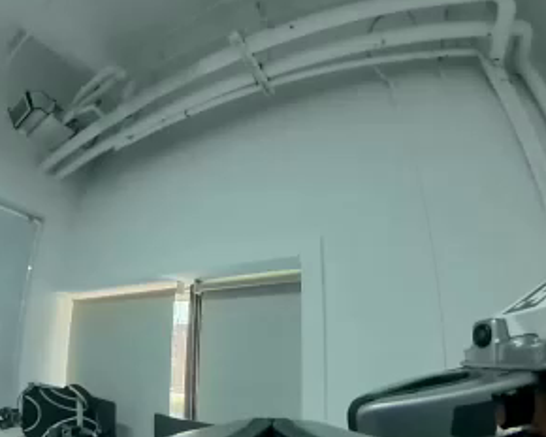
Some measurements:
Between the spot at (204, 193) and the spot at (501, 138), the more distant from the lens is the spot at (204, 193).
From the camera, the spot at (277, 289) is more distant than the spot at (435, 253) by 0.39 m.
The distance from the camera to the spot at (351, 204) comes out to 1.38 m.
